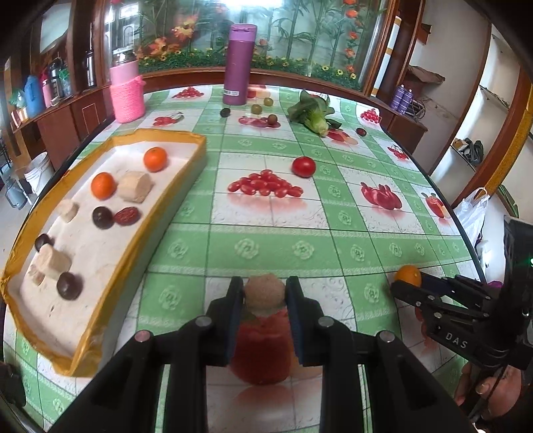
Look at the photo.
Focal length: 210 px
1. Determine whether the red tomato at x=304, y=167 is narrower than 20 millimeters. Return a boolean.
false
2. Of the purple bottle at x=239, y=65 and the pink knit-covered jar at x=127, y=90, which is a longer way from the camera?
The purple bottle lies farther out.
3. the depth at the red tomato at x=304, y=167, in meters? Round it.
Depth: 0.27 meters.
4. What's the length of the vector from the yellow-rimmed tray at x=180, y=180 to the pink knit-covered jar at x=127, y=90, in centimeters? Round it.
It's about 33 centimeters.
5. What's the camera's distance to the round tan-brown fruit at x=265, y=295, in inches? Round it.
It's about 4 inches away.
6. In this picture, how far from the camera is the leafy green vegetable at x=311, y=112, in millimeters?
I'd say 377 millimeters.
